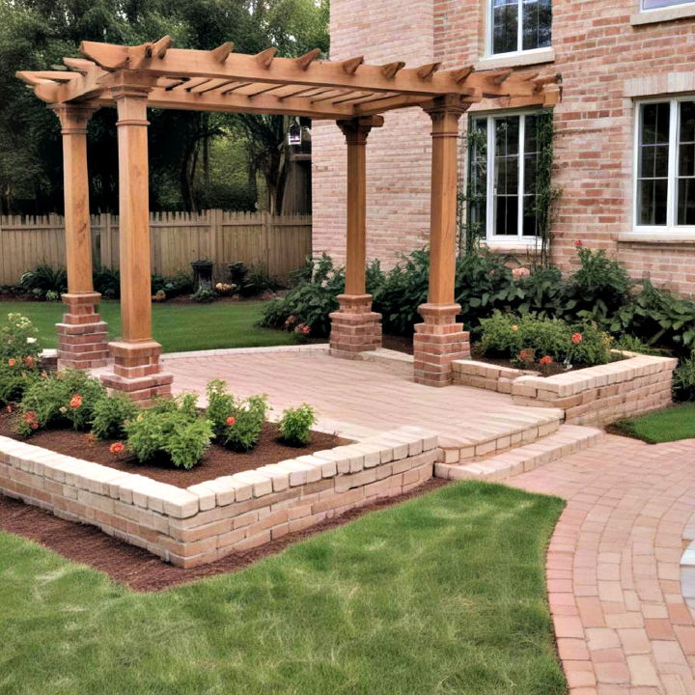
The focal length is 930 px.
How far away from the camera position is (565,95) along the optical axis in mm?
11586

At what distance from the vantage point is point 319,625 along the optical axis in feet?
14.3

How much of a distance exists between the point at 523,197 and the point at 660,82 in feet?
7.52

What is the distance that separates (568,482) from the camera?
6750 mm

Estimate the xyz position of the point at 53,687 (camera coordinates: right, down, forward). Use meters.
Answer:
(-1.20, 1.39, 3.81)

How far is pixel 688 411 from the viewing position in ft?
29.5

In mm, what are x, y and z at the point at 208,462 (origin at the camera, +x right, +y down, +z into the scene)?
(-904, 753, 6102)

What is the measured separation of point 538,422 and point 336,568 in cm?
313

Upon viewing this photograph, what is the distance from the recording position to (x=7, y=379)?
7828 mm

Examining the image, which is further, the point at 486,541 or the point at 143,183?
the point at 143,183

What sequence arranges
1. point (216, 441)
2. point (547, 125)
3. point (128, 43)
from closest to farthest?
1. point (216, 441)
2. point (547, 125)
3. point (128, 43)

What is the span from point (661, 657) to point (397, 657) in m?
1.14

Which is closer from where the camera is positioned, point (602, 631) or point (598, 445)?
point (602, 631)

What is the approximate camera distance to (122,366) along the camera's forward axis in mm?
7922

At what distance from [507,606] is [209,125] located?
2387 centimetres

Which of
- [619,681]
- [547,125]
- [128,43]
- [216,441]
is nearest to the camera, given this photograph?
[619,681]

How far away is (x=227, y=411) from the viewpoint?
21.6 feet

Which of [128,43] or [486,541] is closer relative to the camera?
[486,541]

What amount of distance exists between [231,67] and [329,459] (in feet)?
11.9

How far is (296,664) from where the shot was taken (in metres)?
3.99

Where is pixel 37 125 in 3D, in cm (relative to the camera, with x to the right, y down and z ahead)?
(-678, -486, 2042)

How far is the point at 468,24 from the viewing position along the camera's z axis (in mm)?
12586

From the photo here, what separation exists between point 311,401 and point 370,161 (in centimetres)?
650
